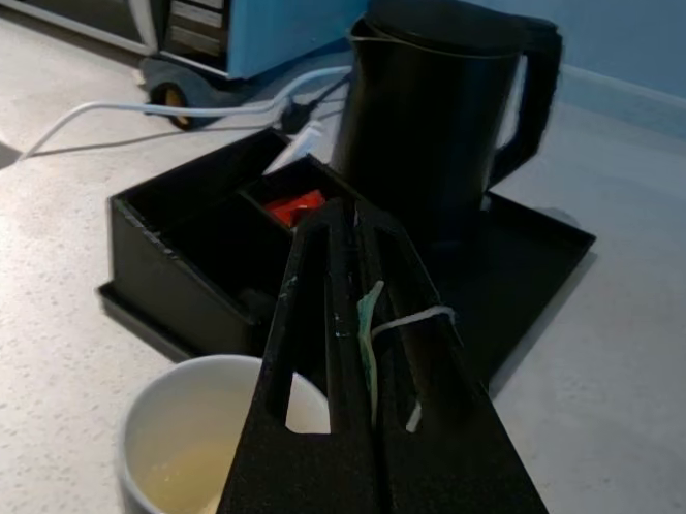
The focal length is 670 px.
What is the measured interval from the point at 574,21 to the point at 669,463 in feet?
2.126

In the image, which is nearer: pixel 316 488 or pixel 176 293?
pixel 316 488

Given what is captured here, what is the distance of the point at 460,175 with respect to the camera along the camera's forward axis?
51.0 centimetres

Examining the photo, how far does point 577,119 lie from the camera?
89.6 cm

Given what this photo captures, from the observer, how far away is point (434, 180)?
50.3 centimetres

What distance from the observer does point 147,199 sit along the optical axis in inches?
16.58

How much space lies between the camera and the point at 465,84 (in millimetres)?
462

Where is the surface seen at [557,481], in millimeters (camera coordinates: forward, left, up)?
(408, -126, -133)

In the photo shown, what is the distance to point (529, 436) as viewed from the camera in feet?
1.423

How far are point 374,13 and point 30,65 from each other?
495mm

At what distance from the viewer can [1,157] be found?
0.631m

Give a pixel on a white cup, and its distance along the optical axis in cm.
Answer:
(175, 463), 30.6 cm

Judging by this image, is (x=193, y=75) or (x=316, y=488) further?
(x=193, y=75)

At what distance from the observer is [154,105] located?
65.9cm

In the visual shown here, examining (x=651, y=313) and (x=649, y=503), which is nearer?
(x=649, y=503)

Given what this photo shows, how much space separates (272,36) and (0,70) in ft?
1.040

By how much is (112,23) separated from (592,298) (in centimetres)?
60.5

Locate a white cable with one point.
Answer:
[222, 111]

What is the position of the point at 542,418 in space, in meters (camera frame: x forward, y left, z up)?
(0.448, -0.129, -0.105)
